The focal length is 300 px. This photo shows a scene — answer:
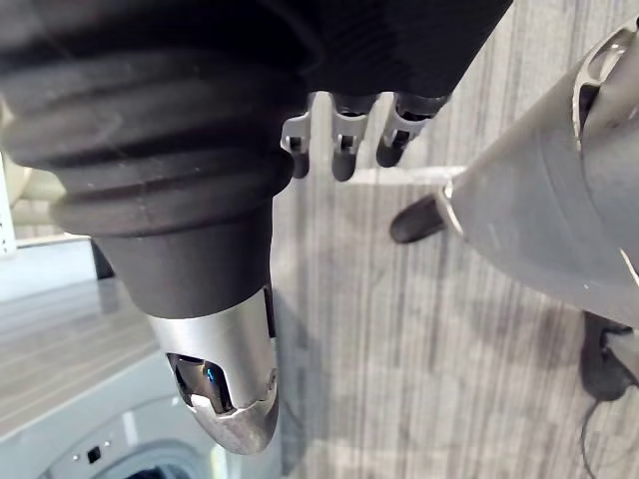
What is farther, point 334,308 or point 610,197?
point 334,308

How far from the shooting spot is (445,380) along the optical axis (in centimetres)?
62.0

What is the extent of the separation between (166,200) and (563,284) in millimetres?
222

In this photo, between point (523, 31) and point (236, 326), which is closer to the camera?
point (236, 326)

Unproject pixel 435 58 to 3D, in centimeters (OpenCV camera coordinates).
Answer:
(3.1, -4.9, 7.6)

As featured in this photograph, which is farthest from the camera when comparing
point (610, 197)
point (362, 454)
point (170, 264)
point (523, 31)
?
point (362, 454)

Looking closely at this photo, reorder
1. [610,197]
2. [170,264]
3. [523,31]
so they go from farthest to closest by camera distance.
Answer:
1. [523,31]
2. [610,197]
3. [170,264]

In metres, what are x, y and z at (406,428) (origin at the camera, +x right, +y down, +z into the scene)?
(0.205, 0.391, 0.660)

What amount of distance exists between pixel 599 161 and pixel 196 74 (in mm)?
160

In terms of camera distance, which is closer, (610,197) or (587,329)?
(610,197)

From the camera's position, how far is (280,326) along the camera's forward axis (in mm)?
719

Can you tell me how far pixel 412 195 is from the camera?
0.57 meters

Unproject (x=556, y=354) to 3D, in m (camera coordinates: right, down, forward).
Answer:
(0.446, 0.192, 0.551)

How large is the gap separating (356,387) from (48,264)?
773 mm

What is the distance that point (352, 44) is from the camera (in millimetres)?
67

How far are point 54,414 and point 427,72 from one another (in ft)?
1.48

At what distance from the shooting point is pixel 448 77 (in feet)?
0.28

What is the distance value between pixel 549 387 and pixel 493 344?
12.3 cm

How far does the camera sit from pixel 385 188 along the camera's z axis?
58.2 cm

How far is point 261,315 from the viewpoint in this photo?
0.07m

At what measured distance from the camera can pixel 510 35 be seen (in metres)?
0.48

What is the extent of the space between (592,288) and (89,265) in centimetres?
98.2

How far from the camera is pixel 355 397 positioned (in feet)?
2.25
